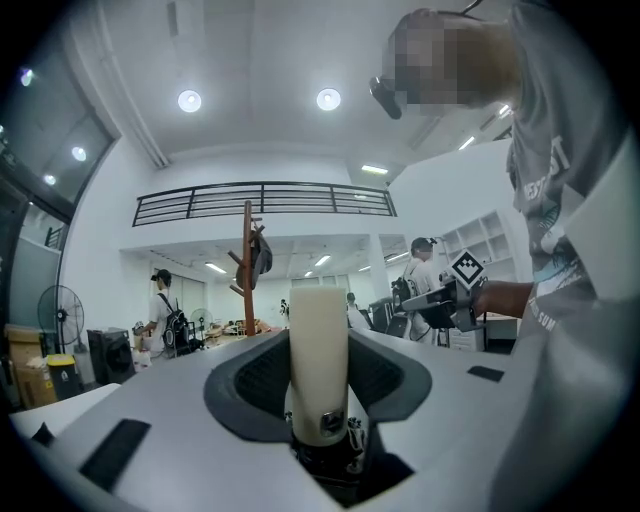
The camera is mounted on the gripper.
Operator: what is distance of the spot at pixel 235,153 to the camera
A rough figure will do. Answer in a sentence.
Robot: The depth is 10ft.
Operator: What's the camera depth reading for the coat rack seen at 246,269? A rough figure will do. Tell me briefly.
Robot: Close to 2ft.
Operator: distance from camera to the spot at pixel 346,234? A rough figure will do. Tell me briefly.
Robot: Estimated at 9ft.
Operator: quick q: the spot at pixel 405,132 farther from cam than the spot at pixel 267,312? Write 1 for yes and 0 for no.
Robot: 0
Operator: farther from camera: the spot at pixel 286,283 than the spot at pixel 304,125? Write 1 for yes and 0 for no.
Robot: 1
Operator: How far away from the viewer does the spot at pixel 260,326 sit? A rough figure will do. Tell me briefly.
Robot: Somewhere near 16ft.
